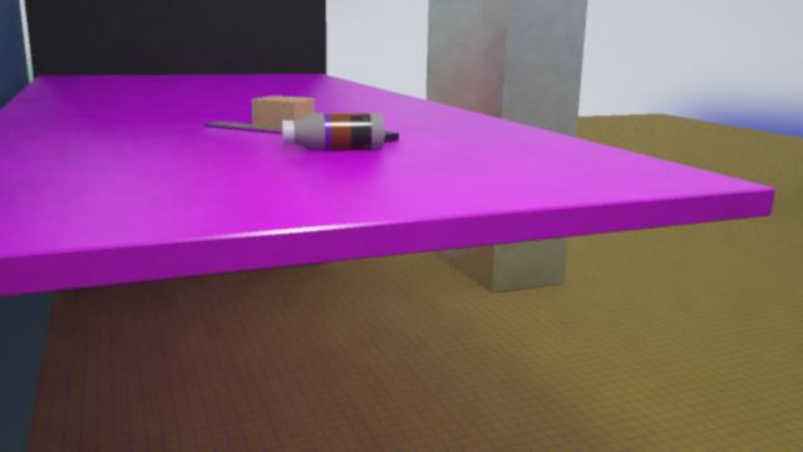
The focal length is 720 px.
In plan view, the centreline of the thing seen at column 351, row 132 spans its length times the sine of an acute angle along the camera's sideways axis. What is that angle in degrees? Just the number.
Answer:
77
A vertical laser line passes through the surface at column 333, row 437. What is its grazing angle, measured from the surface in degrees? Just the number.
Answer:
90
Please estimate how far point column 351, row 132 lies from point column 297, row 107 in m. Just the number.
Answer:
0.222
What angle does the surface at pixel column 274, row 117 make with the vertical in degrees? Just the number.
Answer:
0
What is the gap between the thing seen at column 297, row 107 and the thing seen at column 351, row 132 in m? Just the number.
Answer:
0.163
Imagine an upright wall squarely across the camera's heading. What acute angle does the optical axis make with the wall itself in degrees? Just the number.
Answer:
74
